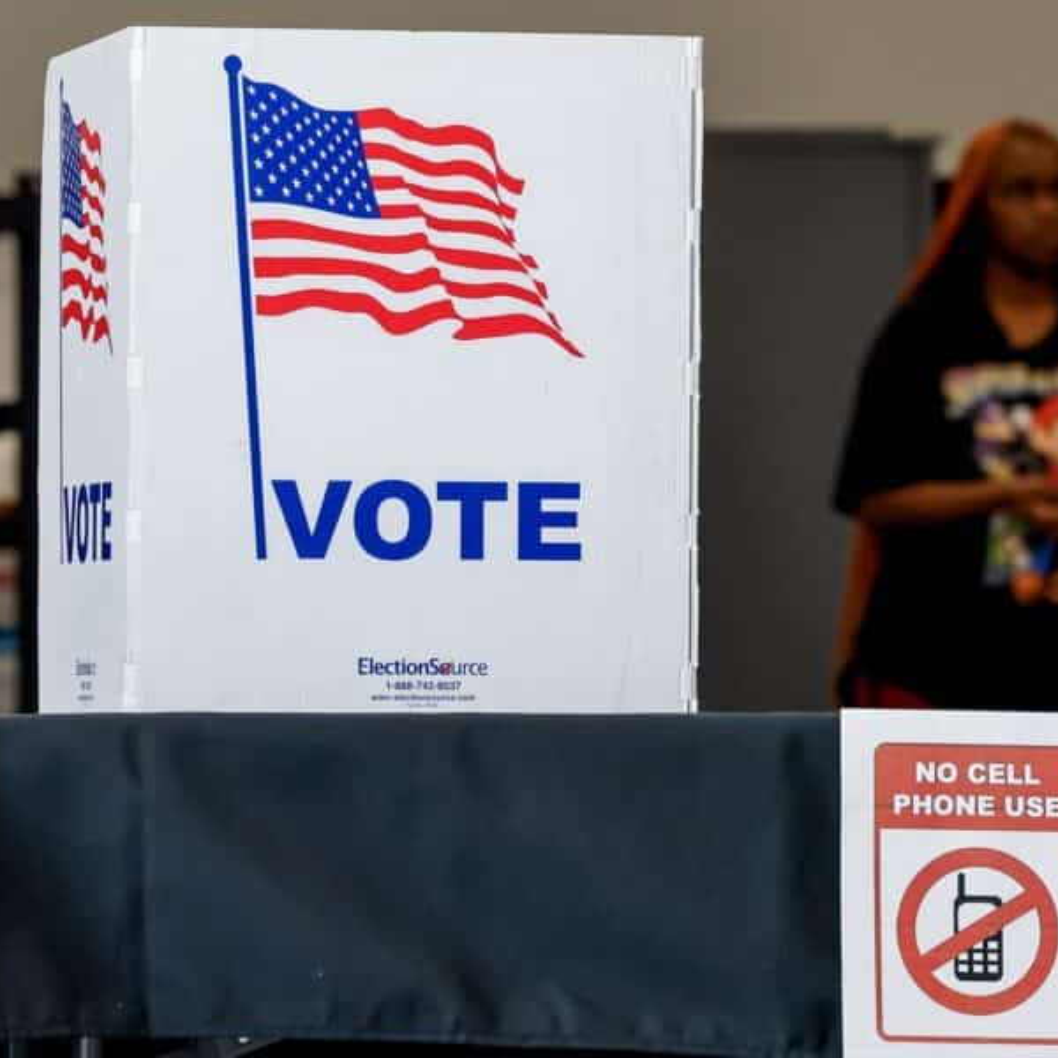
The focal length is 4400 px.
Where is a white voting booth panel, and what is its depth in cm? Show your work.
Location: (367, 372)
Edges: (320, 706), (420, 34)
Apparent size = sqrt((420 - 320)^2 + (706 - 34)^2) = 679 px
Real size ≈ 48.2 cm
Distance from the camera = focal length * real size / apparent size = 4400 * 48.2 / 679 = 312.3 cm
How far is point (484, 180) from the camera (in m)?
3.161
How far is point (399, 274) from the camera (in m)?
3.142
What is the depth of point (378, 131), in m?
3.152
